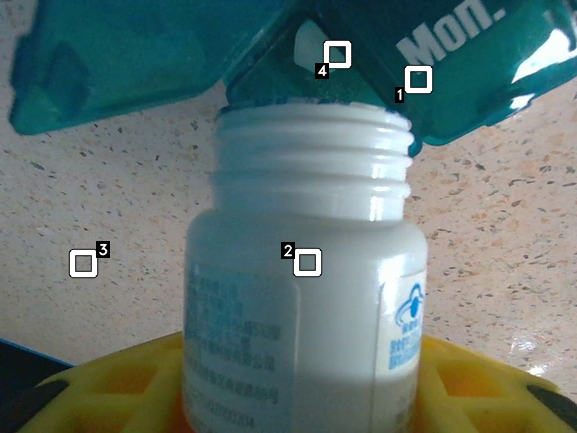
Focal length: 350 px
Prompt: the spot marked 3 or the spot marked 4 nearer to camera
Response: The spot marked 4

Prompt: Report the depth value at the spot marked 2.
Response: 50 millimeters

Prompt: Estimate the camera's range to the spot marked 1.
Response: 62 millimeters

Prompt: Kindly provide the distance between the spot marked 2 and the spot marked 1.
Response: 39 millimeters

